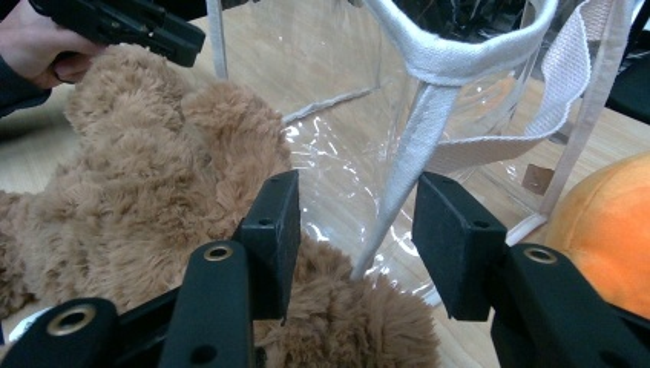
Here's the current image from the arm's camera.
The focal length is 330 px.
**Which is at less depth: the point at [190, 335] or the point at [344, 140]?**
Going with the point at [190, 335].

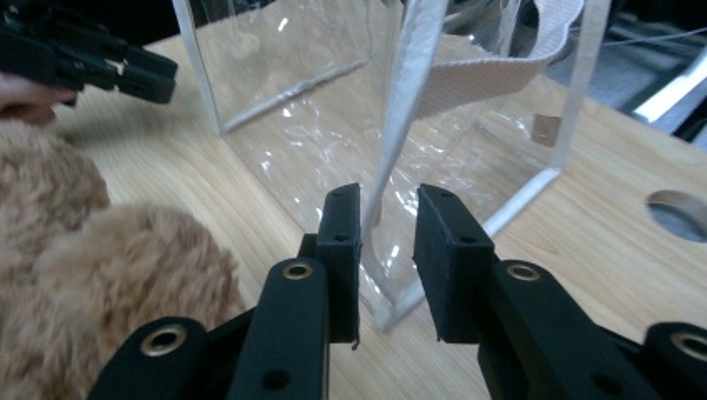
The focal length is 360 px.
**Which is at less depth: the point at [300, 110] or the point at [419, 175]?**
Going with the point at [419, 175].

